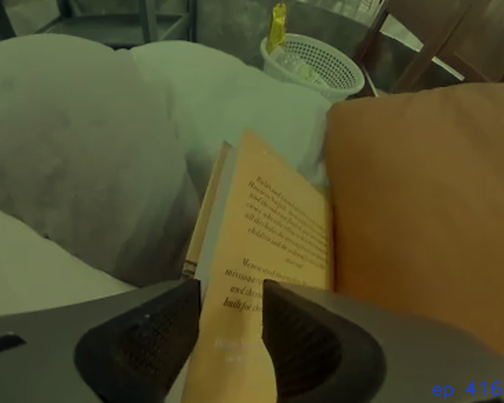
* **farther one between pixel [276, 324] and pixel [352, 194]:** pixel [352, 194]
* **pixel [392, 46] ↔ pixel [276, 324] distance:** 104.4 centimeters
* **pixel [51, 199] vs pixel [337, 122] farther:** pixel [337, 122]
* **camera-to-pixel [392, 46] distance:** 64.5 centimeters
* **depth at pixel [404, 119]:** 24.9 centimeters
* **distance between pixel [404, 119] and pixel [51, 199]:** 41.1 centimeters
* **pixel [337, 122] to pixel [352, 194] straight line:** 14.2 centimeters
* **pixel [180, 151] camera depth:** 24.8 centimeters
